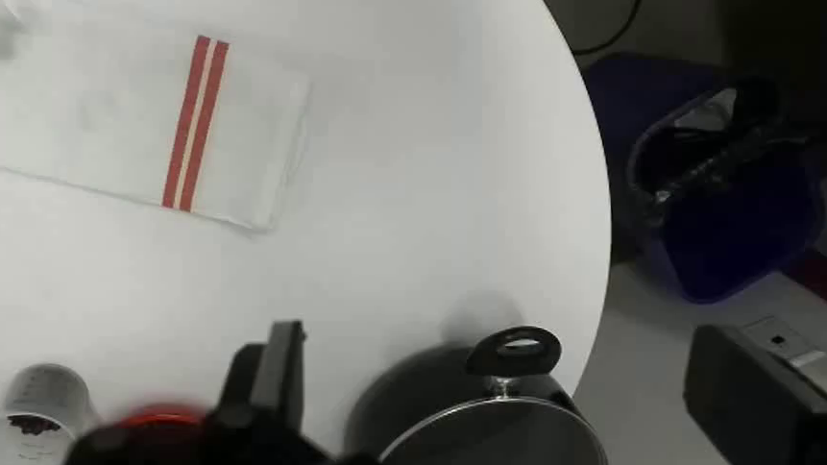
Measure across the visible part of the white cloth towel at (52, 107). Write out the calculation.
Physical size ≈ 14.0 cm
Endpoints: (36, 177), (77, 2)
Size in the image = √((77 - 36)² + (177 - 2)²) = 180 px
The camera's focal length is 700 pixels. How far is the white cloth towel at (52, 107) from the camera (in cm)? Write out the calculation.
Depth = focal length · physical size / size in the image = 700 · 14.0 / 180 = 54.4 cm
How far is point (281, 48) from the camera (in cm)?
55.1
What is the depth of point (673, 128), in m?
1.240
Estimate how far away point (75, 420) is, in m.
0.613
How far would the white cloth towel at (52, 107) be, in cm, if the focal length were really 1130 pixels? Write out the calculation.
Depth = focal length · physical size / size in the image = 1130 · 14.0 / 180 = 87.9 cm
